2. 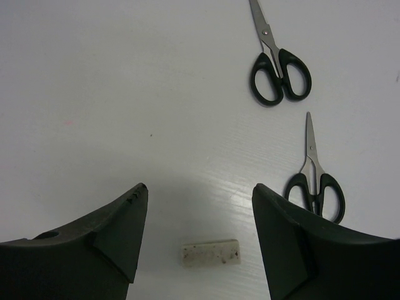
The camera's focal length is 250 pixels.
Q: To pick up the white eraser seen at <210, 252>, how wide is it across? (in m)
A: Something like 0.021m.
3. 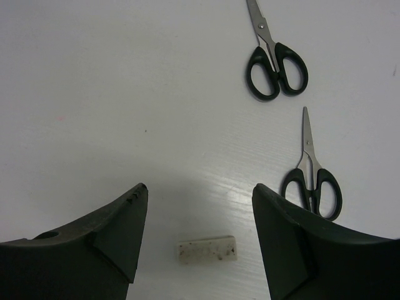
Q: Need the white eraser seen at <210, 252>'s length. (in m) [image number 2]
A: It measures roughly 0.052m.
